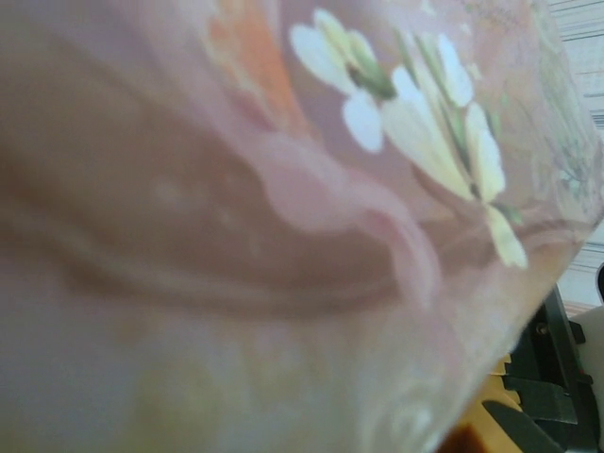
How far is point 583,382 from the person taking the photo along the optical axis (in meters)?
0.111
